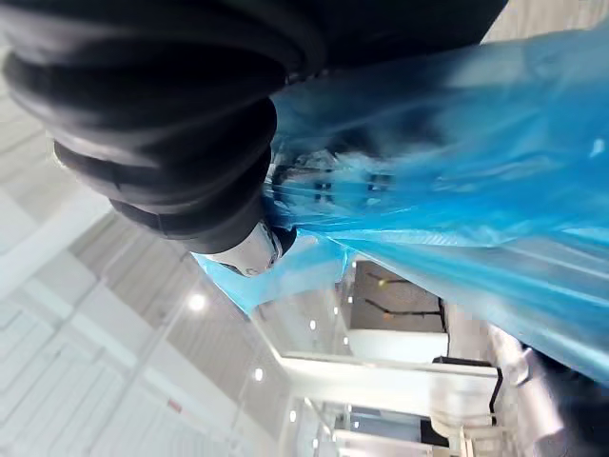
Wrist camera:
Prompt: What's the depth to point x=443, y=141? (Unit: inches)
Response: 3 inches.

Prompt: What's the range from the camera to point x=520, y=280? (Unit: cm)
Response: 10 centimeters.

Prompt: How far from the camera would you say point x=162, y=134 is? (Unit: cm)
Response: 6 centimeters.

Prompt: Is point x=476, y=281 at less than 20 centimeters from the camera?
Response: Yes.

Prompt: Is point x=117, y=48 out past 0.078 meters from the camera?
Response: No.

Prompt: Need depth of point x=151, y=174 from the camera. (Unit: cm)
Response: 6 centimeters.

